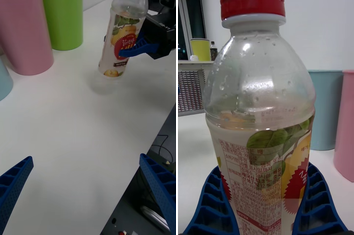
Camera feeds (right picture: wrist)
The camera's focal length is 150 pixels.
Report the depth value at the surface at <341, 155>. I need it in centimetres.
31.4
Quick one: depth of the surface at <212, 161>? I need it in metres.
0.374
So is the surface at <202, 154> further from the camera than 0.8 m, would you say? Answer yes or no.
No
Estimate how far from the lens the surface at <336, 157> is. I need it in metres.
0.338
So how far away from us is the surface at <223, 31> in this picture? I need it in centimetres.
158.6
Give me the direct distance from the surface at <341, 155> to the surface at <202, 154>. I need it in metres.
0.359
